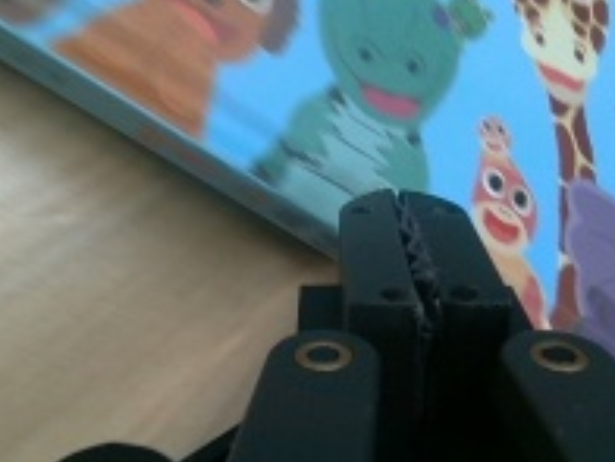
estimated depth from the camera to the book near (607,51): 16 cm
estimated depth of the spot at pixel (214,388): 12 cm
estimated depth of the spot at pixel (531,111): 14 cm
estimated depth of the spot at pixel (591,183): 14 cm
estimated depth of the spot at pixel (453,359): 8 cm
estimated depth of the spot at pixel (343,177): 11 cm
